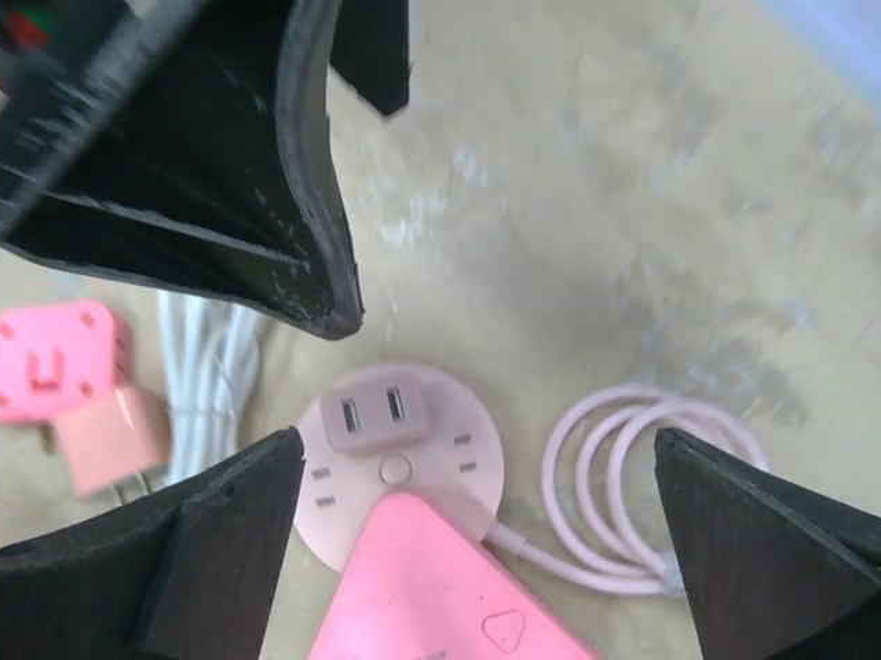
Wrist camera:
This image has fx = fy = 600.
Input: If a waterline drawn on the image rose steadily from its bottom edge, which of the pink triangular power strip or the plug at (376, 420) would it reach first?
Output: the pink triangular power strip
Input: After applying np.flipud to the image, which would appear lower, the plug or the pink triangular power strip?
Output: the plug
